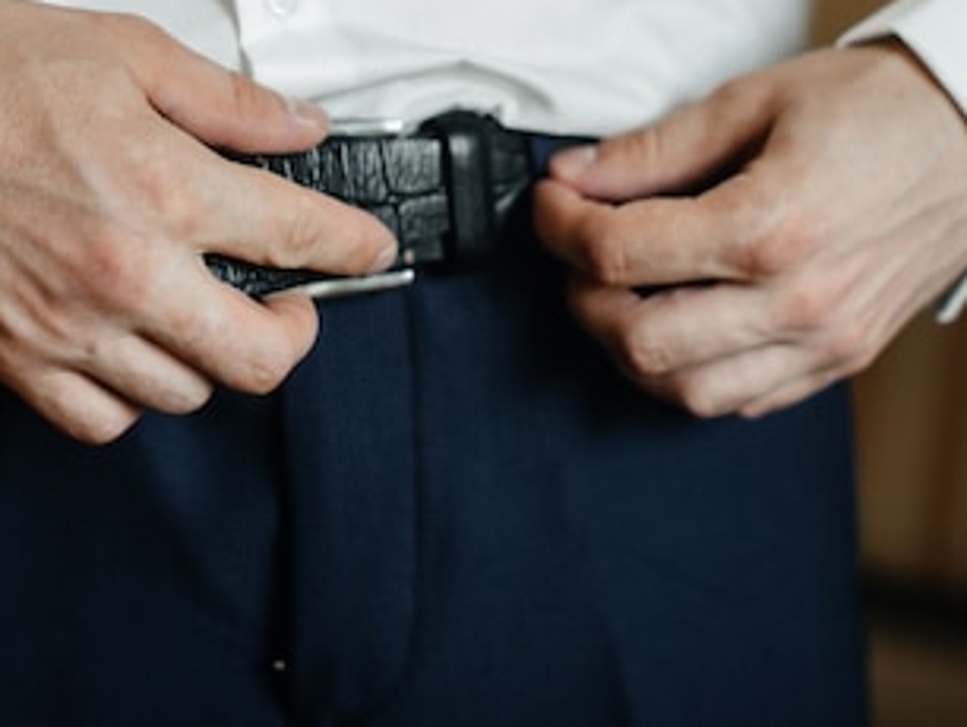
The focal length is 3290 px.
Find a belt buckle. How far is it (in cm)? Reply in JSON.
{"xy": [368, 276], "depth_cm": 92.3}
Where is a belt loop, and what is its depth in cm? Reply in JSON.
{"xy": [469, 181], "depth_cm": 94.1}
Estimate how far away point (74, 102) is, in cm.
85.9
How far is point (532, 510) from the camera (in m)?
0.963
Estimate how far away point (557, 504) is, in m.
0.968
